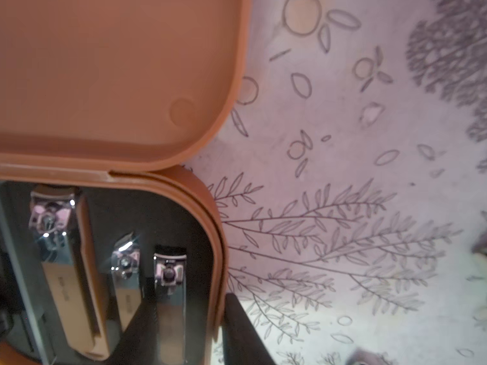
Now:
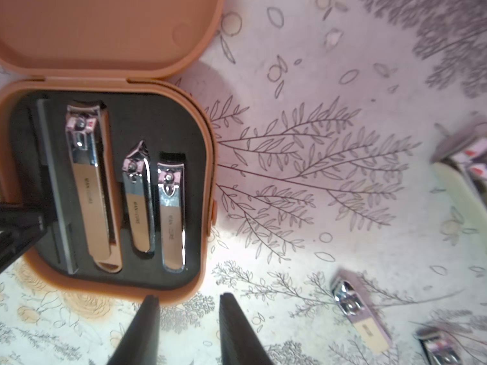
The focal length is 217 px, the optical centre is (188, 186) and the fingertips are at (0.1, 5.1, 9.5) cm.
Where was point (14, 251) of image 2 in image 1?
out of view
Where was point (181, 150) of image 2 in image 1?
[181, 243]
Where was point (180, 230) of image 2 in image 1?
[181, 326]
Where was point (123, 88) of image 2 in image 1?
[104, 183]
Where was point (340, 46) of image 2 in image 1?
[379, 123]
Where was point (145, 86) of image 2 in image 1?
[133, 183]
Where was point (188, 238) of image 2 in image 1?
[189, 331]
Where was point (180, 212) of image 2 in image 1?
[182, 308]
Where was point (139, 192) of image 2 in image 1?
[132, 285]
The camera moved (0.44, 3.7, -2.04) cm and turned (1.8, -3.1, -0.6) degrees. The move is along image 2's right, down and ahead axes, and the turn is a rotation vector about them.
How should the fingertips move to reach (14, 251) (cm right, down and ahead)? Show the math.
Same point in image 1: out of view, so can't triangulate
Depth by eye: about 10.8 cm
Right of the camera: about -8.6 cm
Down from the camera: about 3.0 cm
Offset = (right, down, depth) - fingertips = (-8.6, 3.0, 10.8) - (0.1, 5.1, 9.5) = (-8.7, -2.1, 1.3) cm
If I closed now, would that point be between the fingertips? no
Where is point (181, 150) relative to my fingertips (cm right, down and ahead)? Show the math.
Same point in image 1: (181, 243)
Lens distortion: small
Corrected for the turn = (181, 243) rotated by (-1.8, 3.1, 0.6) degrees = (192, 250)
Disparity in y = 250 - 150 = 100 px
Pixels from centre = 250 - 186 = 64 px
Depth = (focal length * move down - pixels from centre * move ahead) / disparity = (217 * 3.7 - 64 * (-2.04)) / 100 = (802.9 - (-130.56)) / 100 = 933.46 / 100 = 9.3 cm
Right of the camera = (x - centre x) * depth / focal length = (181 - 188) * 9.3 / 217 = -0.3 cm
Down from the camera = (y - centre y) * depth / focal length = (150 - 186) * 9.3 / 217 = -1.5 cm
Offset = (right, down, depth) - fingertips = (-0.3, -1.5, 9.3) - (0.1, 5.1, 9.5) = (-0.4, -6.6, -0.2) cm
If I closed now, would that point be between the fingertips? no
